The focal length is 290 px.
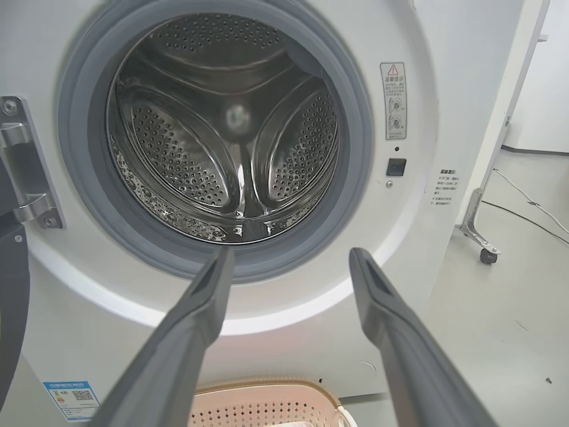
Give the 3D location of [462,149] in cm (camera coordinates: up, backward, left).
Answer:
(7.4, -32.7, -20.5)

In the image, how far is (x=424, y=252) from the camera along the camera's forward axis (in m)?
0.39

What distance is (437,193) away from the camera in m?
0.35

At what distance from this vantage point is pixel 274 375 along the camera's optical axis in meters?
0.51

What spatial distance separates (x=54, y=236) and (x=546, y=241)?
163.0cm

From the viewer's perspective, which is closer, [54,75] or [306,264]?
[54,75]

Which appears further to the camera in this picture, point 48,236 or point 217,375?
point 217,375

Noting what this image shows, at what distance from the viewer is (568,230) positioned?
128.1cm

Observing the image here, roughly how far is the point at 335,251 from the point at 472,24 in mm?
289

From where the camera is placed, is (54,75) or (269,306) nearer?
(54,75)

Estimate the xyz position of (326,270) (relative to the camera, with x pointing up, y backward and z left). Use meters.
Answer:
(-0.080, -0.400, -0.059)

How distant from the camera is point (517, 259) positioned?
3.441ft

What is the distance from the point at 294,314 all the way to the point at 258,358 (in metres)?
0.12

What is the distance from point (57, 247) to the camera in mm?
351

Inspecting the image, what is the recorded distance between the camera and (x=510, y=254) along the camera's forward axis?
3.534 feet

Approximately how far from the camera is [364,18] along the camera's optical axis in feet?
0.92

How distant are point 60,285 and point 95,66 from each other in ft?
0.88

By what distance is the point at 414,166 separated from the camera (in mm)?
341

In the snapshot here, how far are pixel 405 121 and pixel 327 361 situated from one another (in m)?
0.42

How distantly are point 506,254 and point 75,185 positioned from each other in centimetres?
134.7

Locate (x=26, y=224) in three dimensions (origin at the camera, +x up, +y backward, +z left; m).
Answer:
(-0.013, -0.334, 0.296)
